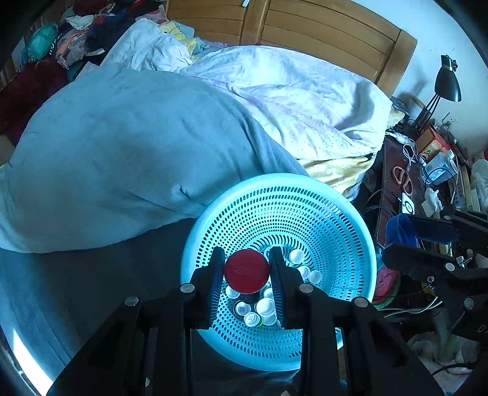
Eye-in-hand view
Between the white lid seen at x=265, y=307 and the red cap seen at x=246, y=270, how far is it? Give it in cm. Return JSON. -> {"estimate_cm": 29.7}
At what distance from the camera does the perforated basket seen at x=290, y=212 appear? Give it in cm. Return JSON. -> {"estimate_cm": 42.4}
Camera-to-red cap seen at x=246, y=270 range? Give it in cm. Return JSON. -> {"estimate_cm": 11.0}
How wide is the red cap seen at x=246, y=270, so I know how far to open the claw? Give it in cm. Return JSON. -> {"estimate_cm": 2.7}
